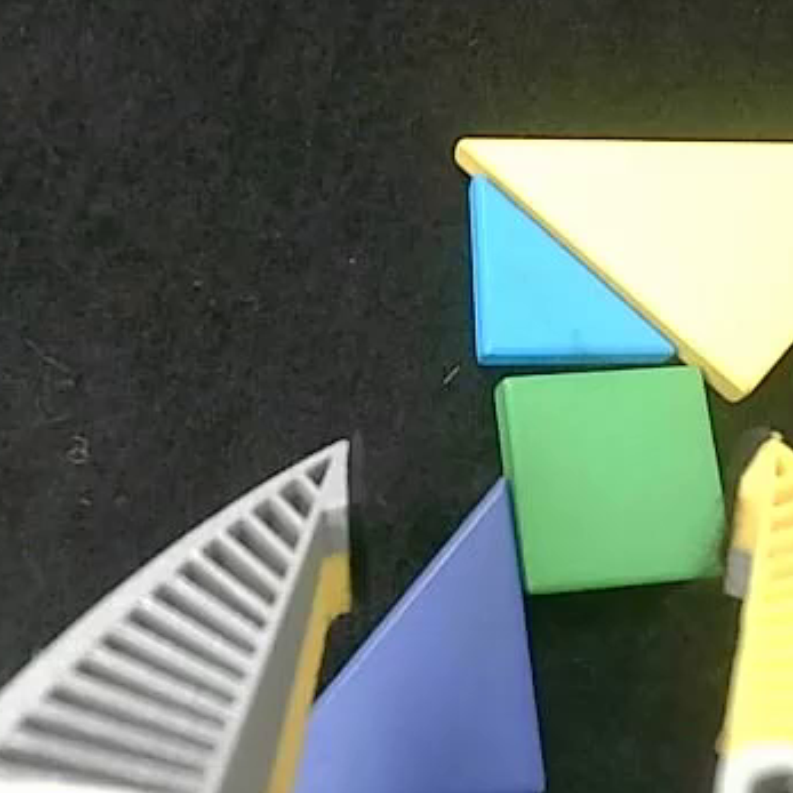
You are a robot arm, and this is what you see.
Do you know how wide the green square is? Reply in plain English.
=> The estimated width of the green square is 3.6 centimetres.
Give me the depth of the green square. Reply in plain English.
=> The camera is separated from the green square by 17.1 centimetres.
